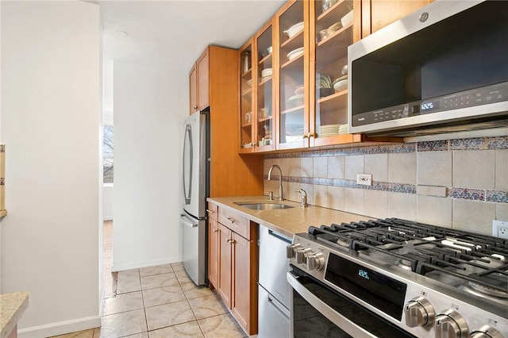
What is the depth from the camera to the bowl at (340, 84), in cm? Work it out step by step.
Edges: (340, 76), (340, 91)
Physical size across the view ~ 8.3 cm
Size in the image = 91 - 76 = 15 px
Focal length ~ 280 px
Depth = focal length * physical size / size in the image = 280 * 8.3 / 15 = 154.9 cm
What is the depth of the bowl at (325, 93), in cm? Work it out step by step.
Edges: (317, 94), (333, 90)
Physical size across the view ~ 10.0 cm
Size in the image = sqrt((333 - 317)**2 + (94 - 90)**2) = 16 px
Depth = focal length * physical size / size in the image = 280 * 10.0 / 16 = 175.0 cm
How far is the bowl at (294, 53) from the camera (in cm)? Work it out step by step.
Edges: (287, 57), (303, 48)
Physical size across the view ~ 13.2 cm
Size in the image = sqrt((303 - 287)**2 + (57 - 48)**2) = 18 px
Depth = focal length * physical size / size in the image = 280 * 13.2 / 18 = 205.3 cm
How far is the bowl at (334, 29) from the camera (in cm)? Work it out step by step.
Edges: (327, 33), (341, 23)
Physical size across the view ~ 10.1 cm
Size in the image = sqrt((341 - 327)**2 + (33 - 23)**2) = 17 px
Depth = focal length * physical size / size in the image = 280 * 10.1 / 17 = 166.4 cm
